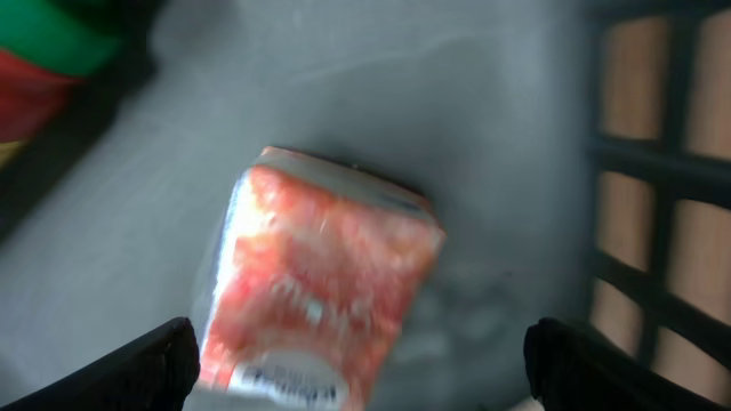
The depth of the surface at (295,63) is 0.099 m.
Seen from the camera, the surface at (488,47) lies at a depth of 0.097 m.
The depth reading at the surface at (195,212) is 0.115 m.
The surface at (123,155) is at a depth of 0.108 m.
